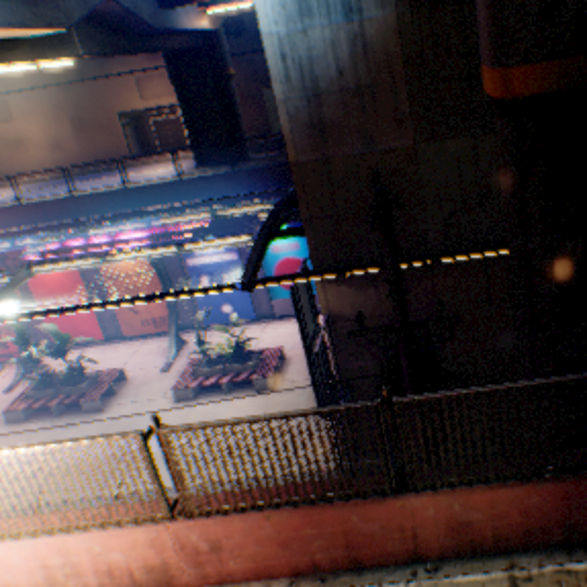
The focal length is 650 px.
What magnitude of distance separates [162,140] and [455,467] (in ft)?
164

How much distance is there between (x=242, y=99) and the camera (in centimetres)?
4910

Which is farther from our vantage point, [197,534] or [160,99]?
[160,99]

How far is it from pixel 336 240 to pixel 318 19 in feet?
17.5

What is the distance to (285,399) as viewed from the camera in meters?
24.4

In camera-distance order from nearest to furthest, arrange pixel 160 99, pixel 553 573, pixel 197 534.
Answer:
pixel 553 573, pixel 197 534, pixel 160 99

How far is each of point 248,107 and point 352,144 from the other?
34195 mm

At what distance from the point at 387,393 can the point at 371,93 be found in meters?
11.3

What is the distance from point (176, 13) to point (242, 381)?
1556 centimetres

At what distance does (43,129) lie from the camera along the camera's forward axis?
52.4m

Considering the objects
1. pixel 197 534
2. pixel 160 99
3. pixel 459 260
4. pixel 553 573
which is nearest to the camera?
pixel 553 573

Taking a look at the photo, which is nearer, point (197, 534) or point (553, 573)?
point (553, 573)

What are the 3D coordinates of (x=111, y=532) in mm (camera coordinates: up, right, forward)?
(-2745, -2000, 7733)

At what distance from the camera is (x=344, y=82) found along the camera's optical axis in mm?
16236

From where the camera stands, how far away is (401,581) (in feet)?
23.4

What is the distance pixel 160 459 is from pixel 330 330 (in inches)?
320

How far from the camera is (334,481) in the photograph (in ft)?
23.0

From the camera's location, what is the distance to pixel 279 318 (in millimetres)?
31971

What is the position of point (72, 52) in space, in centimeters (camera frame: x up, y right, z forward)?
(768, -682, 2307)

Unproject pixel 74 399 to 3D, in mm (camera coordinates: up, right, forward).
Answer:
(-4244, -8249, 27082)

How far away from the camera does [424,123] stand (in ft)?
53.3

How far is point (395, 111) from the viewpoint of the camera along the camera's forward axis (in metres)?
16.3
